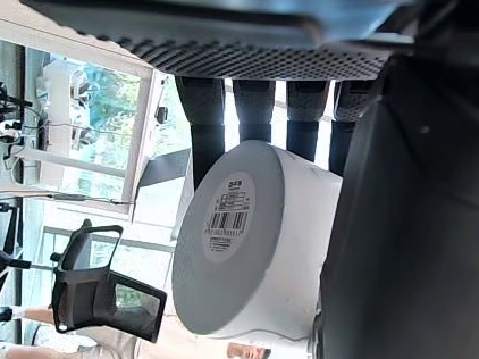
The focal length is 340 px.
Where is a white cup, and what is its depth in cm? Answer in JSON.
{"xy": [269, 281], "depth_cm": 8.9}
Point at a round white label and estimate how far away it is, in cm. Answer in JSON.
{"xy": [229, 220], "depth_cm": 11.0}
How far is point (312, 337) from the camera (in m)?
0.085
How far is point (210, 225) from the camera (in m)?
0.116
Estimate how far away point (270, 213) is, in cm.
9.7
